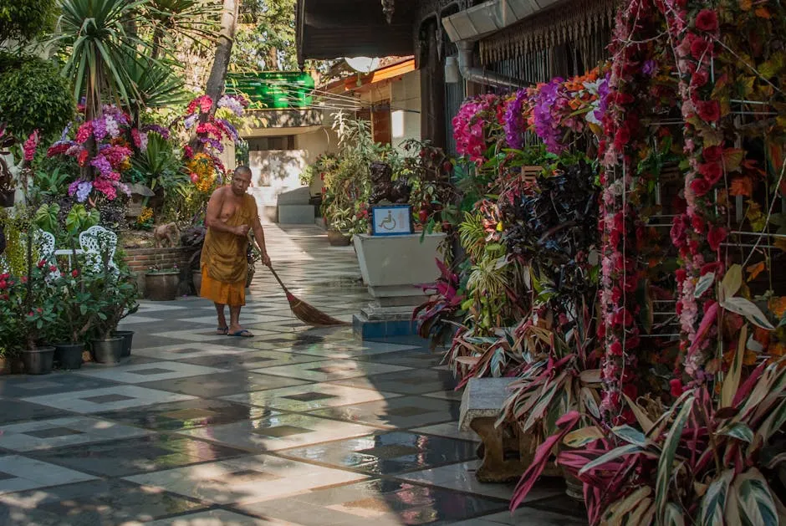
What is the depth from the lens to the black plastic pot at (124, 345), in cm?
1010.9
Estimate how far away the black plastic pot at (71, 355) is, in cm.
945.3
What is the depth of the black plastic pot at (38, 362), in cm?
918.0
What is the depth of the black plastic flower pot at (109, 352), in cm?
972.7
